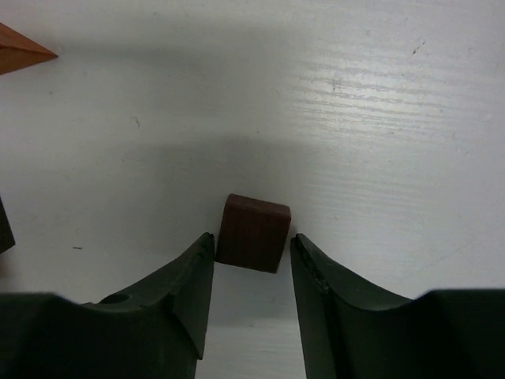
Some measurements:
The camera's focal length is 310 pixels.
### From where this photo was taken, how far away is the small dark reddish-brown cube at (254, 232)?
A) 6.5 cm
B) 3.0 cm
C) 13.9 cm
C) 13.9 cm

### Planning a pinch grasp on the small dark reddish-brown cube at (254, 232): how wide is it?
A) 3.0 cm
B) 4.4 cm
A) 3.0 cm

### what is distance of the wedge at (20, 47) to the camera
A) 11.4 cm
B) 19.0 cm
A) 11.4 cm

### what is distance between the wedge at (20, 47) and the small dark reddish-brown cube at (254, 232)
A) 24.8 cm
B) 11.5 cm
B) 11.5 cm

